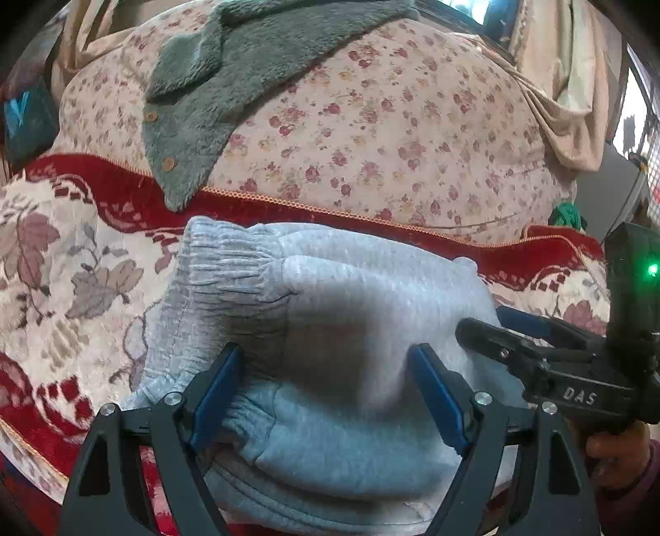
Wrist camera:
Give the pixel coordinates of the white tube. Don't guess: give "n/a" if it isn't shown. n/a
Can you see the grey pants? Yes
